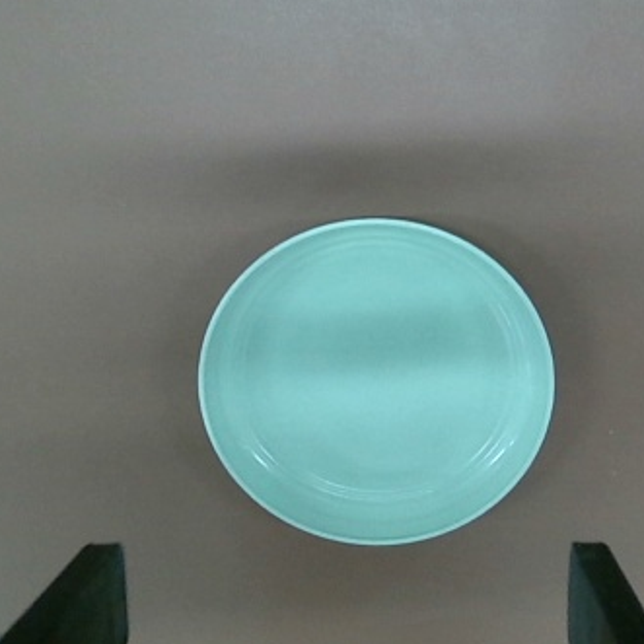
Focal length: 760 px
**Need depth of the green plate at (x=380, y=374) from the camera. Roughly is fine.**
around 0.44 m

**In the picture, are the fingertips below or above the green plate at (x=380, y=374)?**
below

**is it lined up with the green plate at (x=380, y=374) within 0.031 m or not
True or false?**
true

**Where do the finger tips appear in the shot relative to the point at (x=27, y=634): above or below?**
above

